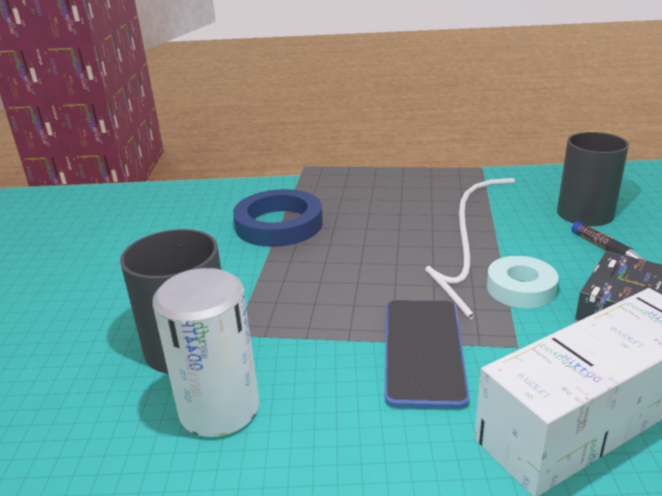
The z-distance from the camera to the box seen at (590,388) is 16.9 inches.
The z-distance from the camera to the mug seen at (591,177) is 29.0 inches.
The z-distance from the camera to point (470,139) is 112.7 inches.
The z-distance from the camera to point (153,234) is 22.9 inches.
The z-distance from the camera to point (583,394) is 16.7 inches.
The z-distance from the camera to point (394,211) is 32.4 inches.
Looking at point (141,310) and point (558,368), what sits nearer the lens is point (558,368).
